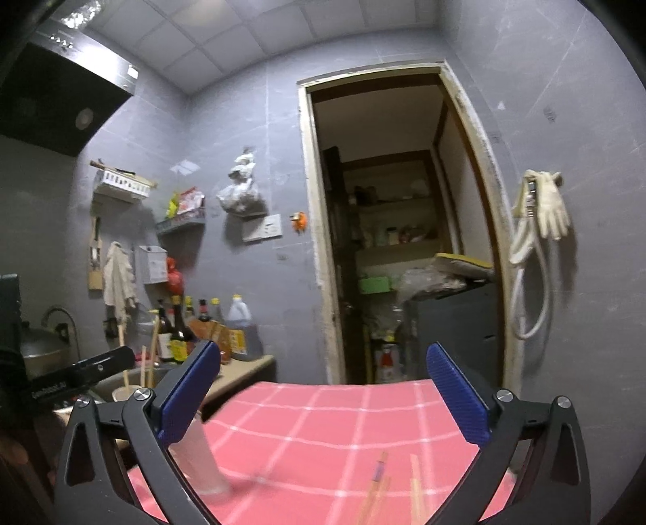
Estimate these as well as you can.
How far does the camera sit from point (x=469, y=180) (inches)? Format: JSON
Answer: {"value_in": 51.6}
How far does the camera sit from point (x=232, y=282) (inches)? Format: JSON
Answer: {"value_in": 39.5}
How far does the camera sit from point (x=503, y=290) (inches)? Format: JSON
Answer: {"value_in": 30.7}
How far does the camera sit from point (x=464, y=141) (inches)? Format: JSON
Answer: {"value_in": 34.3}
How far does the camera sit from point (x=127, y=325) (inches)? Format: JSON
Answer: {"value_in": 30.8}
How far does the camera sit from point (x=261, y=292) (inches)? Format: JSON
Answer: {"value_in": 38.0}
